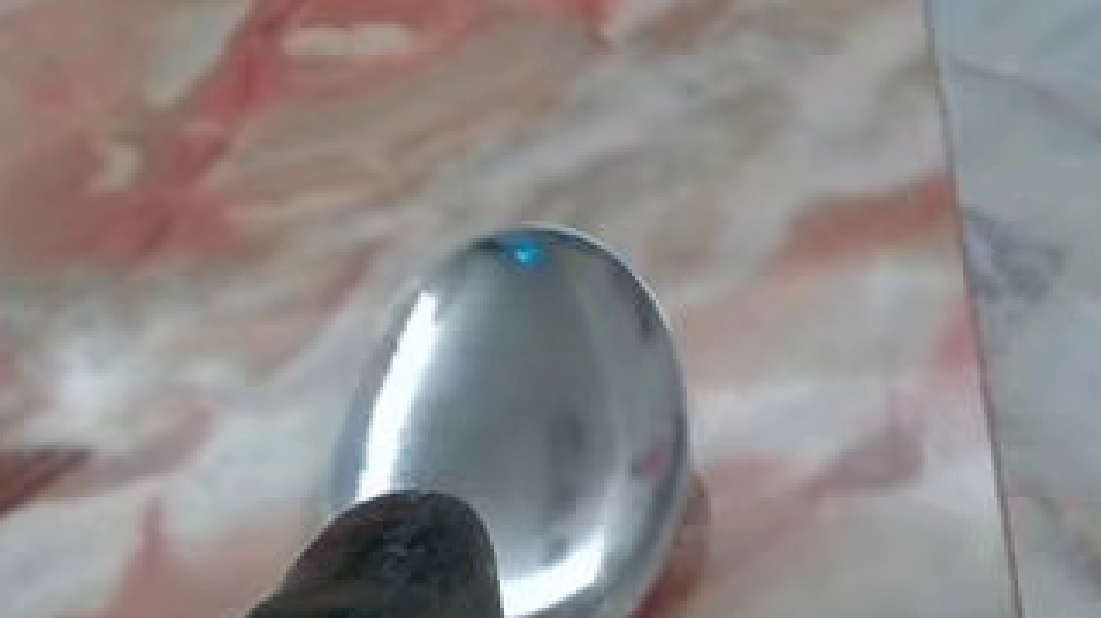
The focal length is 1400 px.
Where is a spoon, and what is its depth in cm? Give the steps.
Pixel: (522, 391)
Edge pixels: (405, 298), (650, 588)
Size in the image = √((650 − 405)² + (588 − 298)²) = 380 px
True size ≈ 4.2 cm
Depth = focal length × true size / size in the image = 1400 × 4.2 / 380 = 15.5 cm
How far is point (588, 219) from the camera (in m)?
0.195
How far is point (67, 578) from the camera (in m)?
0.165
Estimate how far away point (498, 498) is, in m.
0.143
